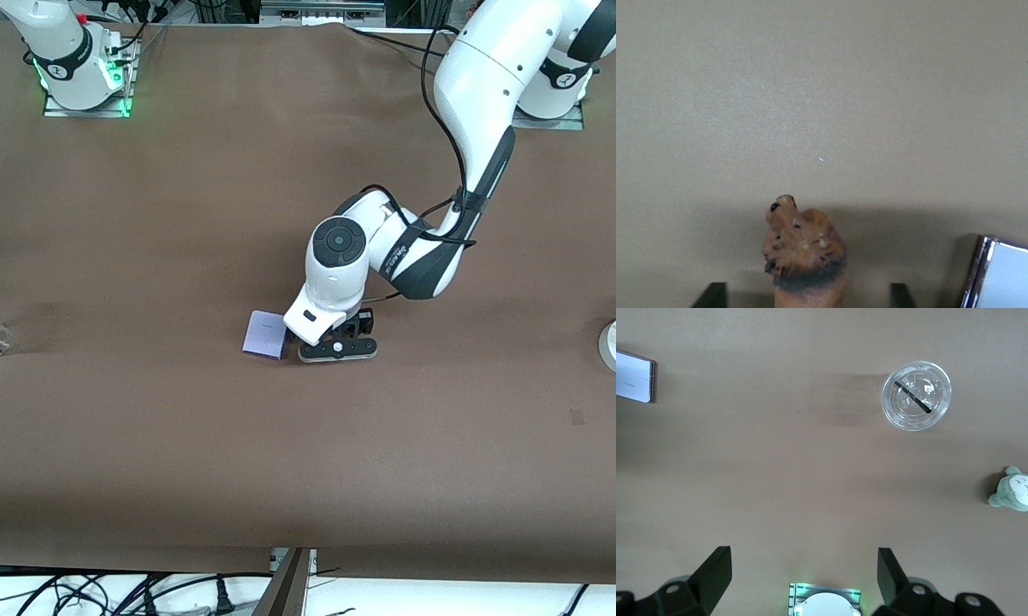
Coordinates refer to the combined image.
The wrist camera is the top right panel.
Prompt: Self-check: in my camera frame, up or down to aim at the lion statue located at (x=805, y=280)?
(A) down
(B) up
Response: (B)

